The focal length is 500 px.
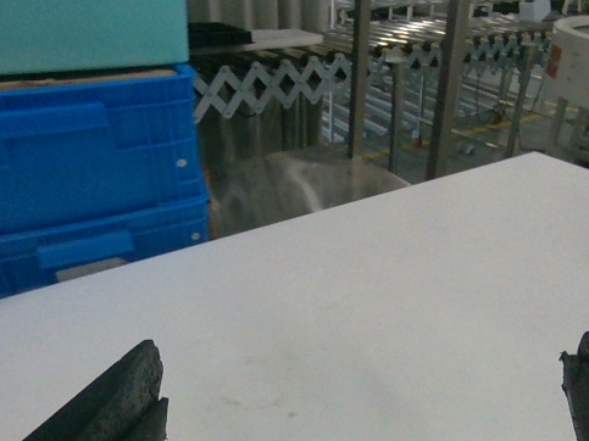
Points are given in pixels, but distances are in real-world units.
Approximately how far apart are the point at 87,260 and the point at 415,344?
0.403 metres

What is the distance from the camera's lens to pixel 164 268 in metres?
0.599

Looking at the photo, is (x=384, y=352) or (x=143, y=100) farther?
(x=143, y=100)

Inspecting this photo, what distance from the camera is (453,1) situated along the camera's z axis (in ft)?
3.413

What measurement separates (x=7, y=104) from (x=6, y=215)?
0.124m

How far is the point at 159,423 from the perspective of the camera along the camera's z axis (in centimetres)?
9.9

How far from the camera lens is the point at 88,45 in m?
0.601

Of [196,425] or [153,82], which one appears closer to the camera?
[196,425]

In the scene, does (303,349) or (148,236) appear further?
(148,236)

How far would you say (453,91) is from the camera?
1.114m

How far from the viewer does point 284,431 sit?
382 mm

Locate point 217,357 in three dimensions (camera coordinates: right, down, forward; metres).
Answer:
(-0.072, 0.129, 0.460)

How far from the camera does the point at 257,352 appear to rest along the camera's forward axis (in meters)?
0.463

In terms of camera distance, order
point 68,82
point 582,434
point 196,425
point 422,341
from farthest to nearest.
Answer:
1. point 68,82
2. point 422,341
3. point 196,425
4. point 582,434

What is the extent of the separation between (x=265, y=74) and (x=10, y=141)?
38.30 inches

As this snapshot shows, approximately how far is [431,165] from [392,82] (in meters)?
0.536

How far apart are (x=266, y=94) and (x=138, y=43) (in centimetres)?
86.6

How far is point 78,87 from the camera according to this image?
0.544 m

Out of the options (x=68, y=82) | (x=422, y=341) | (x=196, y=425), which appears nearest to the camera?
(x=196, y=425)

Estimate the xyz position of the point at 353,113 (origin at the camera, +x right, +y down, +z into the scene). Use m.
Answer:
(0.165, -0.300, 1.399)

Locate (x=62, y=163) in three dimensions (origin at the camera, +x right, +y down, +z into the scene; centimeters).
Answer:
(-25.8, -6.3, 57.0)

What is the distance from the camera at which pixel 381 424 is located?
0.386 m

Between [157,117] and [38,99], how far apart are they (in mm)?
121
